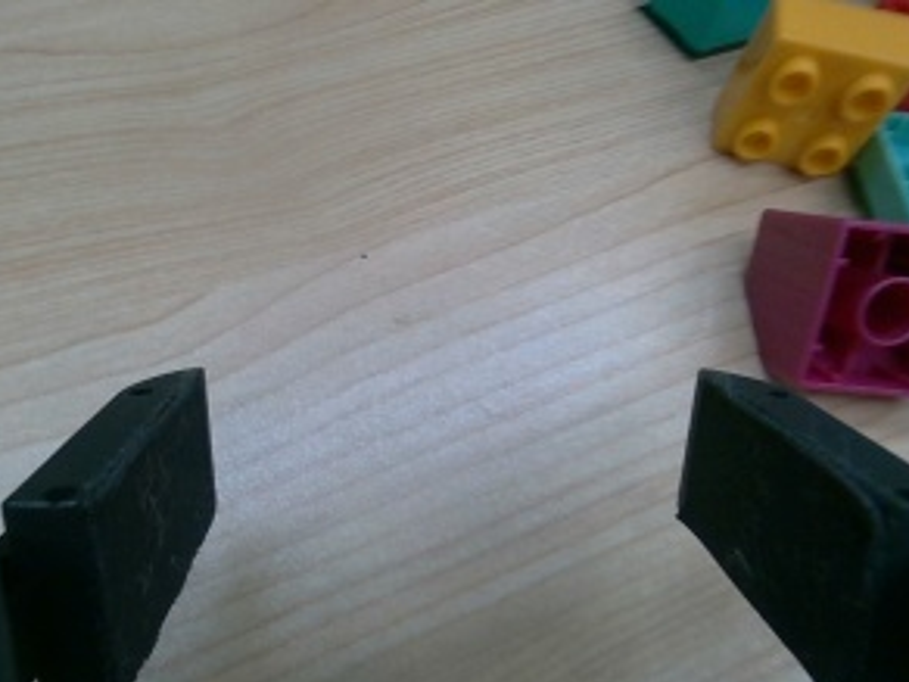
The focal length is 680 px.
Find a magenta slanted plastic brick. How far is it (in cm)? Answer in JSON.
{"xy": [870, 288], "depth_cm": 12.4}
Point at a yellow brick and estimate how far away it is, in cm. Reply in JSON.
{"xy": [835, 60], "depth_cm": 14.6}
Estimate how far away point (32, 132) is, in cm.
16.2
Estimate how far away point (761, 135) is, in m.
0.165
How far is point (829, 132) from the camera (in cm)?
15.9
